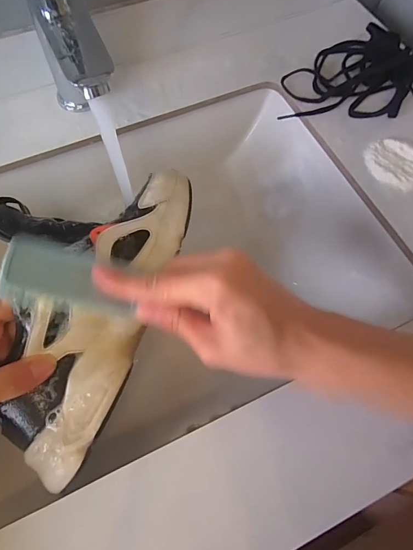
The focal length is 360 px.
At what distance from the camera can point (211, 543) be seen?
0.844 feet

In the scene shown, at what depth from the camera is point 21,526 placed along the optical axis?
0.250 m

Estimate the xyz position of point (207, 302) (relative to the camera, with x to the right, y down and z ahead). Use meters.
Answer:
(0.000, 0.017, 0.236)

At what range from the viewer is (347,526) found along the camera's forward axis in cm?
76.6

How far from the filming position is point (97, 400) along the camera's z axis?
0.262 meters

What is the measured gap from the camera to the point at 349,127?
0.398m

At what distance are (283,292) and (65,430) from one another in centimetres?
18.1

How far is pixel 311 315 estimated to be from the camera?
0.844 feet

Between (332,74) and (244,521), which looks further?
(332,74)

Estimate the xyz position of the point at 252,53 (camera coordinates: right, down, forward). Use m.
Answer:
(0.056, -0.276, 0.440)

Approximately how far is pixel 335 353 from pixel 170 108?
0.999 feet

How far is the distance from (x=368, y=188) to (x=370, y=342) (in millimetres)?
181

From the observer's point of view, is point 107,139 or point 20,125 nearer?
point 107,139

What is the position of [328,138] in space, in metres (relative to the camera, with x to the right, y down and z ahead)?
(0.131, -0.149, 0.395)

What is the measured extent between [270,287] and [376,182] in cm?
20.4

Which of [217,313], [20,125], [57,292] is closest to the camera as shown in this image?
[217,313]

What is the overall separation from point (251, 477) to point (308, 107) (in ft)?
1.207

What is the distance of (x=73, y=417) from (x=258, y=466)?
0.456ft

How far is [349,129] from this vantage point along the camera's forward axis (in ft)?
1.303

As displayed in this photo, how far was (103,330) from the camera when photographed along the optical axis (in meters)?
0.284

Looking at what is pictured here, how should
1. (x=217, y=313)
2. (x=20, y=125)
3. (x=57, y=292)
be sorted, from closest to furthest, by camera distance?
(x=217, y=313) → (x=57, y=292) → (x=20, y=125)

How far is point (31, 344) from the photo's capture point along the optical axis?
0.258 metres

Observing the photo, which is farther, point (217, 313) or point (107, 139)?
point (107, 139)
